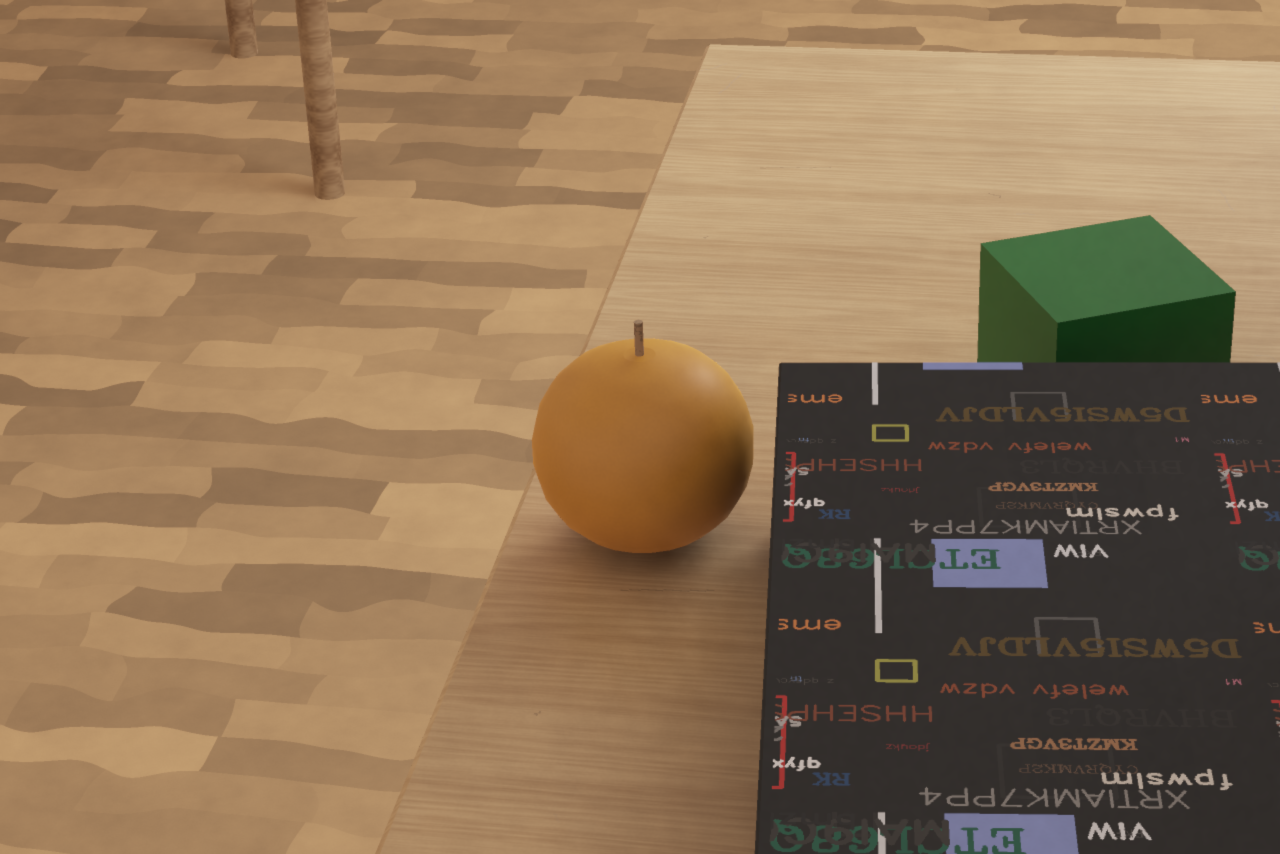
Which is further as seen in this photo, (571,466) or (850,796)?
(571,466)

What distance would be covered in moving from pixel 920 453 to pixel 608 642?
3.91 inches

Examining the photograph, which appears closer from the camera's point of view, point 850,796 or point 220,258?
point 850,796

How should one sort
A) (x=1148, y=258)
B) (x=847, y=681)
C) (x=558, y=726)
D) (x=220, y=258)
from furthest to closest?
(x=220, y=258) > (x=1148, y=258) > (x=558, y=726) > (x=847, y=681)

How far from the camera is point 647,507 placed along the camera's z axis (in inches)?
29.27

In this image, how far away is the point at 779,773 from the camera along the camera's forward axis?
592mm

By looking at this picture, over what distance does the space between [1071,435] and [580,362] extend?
0.139 meters

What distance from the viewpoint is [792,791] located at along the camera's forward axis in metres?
0.586

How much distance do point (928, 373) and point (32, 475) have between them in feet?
4.718

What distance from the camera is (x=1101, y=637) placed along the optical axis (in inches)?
24.91

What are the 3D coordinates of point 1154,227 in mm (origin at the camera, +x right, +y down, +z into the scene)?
(154, -60, 820)

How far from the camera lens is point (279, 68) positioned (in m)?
2.790

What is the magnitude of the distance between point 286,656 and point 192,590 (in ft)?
0.379

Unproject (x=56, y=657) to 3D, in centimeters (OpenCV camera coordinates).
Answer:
(-39.7, 15.7, 186.1)

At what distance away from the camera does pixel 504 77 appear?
274.7 cm

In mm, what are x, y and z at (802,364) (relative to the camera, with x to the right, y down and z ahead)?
(45, -17, 755)

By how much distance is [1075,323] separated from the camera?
770 mm

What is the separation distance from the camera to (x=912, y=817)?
1.891 ft

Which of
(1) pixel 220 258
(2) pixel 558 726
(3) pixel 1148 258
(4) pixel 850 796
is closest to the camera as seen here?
(4) pixel 850 796

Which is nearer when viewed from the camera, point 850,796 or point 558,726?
point 850,796

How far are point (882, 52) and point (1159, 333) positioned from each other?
346mm

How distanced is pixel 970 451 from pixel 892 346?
171mm

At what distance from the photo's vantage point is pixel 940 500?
68.9 cm
